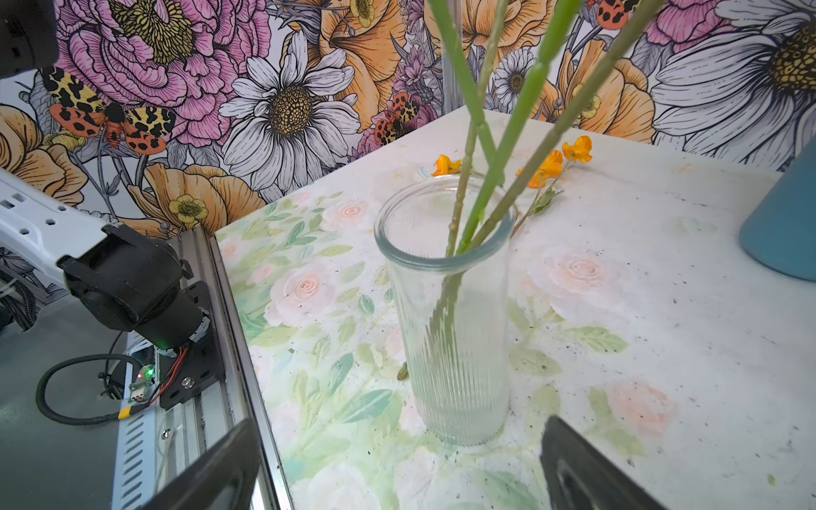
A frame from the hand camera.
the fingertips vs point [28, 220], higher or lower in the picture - Lower.
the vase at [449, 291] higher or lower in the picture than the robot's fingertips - Higher.
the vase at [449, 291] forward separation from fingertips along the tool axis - 0.053 metres.
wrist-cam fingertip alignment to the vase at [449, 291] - 0.025 metres to the right and 0.019 metres up.
